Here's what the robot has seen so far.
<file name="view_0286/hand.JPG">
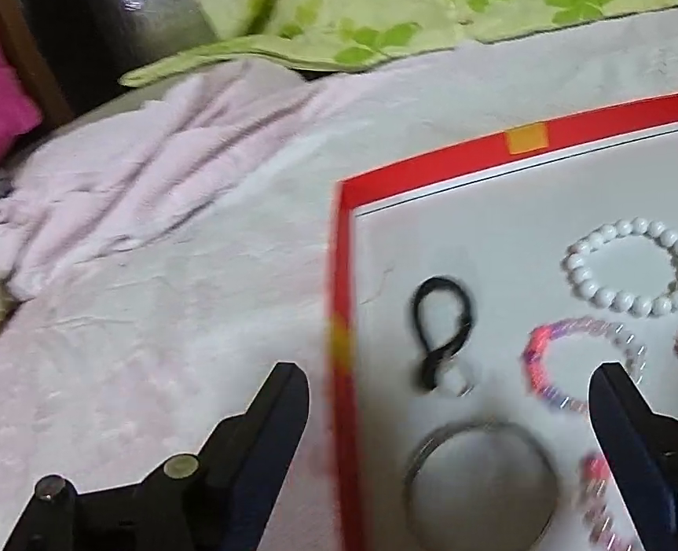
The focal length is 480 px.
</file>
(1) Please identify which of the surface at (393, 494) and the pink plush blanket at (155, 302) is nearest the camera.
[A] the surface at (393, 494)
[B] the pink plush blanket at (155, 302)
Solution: A
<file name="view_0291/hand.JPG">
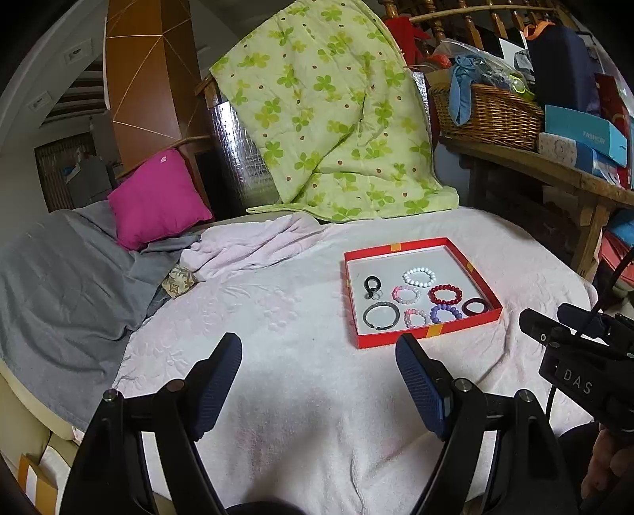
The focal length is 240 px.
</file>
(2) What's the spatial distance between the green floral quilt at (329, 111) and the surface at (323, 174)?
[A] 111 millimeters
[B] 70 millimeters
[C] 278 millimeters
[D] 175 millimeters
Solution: C
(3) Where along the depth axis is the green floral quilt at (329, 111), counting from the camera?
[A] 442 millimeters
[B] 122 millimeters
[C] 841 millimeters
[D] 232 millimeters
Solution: C
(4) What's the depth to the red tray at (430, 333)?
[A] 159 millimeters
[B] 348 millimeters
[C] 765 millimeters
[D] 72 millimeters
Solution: B
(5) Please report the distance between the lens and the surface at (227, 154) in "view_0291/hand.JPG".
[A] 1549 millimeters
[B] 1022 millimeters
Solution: B
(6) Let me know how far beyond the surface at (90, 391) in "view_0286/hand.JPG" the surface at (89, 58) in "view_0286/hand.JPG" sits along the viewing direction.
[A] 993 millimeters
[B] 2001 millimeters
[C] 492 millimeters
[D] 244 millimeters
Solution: C
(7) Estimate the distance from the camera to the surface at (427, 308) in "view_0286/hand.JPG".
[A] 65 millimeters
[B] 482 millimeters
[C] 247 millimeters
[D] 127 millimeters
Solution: C
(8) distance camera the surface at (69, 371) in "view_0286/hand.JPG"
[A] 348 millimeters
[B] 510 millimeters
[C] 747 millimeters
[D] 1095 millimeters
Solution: A
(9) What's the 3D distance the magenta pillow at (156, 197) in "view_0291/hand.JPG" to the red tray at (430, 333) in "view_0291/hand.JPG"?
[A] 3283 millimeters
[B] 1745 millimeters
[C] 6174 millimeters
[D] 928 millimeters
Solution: D
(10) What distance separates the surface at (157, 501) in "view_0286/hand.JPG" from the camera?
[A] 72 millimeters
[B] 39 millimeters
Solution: A
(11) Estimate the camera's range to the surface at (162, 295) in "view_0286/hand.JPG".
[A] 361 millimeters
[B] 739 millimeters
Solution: A
